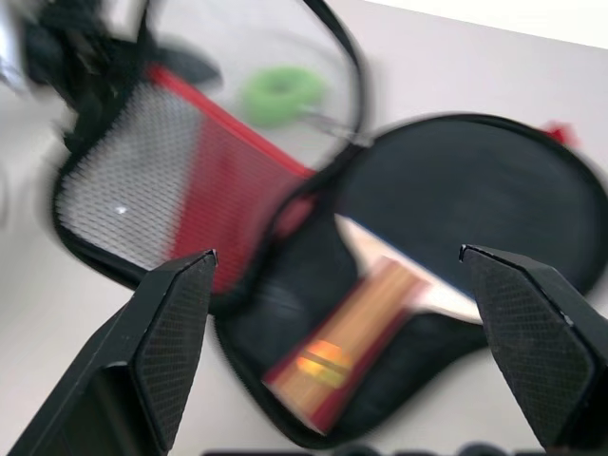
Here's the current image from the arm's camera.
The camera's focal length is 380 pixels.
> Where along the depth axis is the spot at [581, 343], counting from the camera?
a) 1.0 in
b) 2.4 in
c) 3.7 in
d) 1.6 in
b
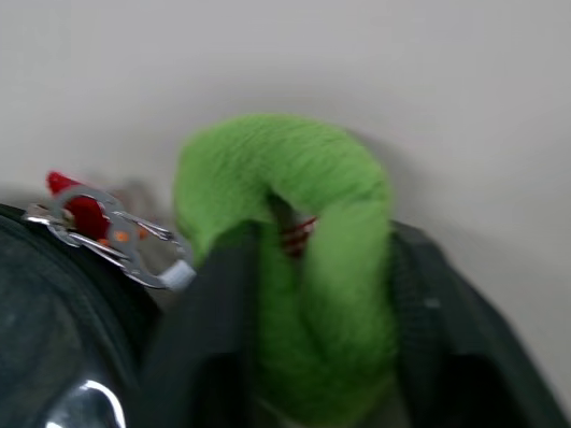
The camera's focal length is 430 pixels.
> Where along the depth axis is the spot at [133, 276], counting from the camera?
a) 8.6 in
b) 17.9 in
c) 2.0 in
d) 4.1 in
d
